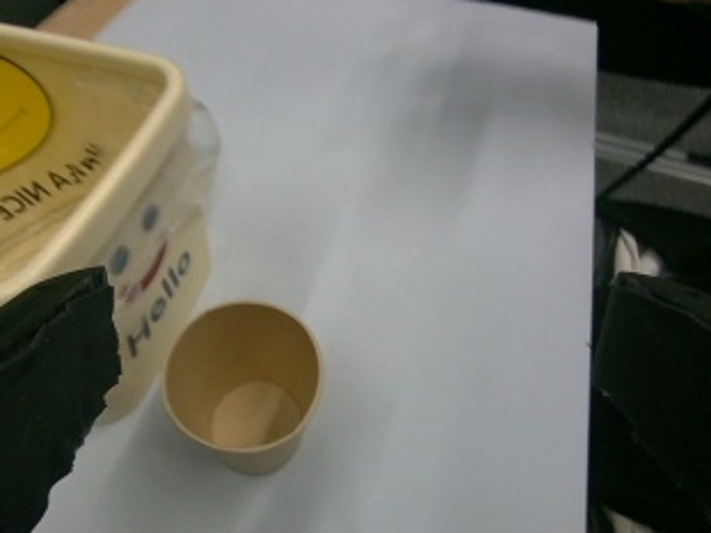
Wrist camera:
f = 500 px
the cup camera range = 293 millimetres
real distance point (652, 305) to point (362, 136) = 375 millimetres
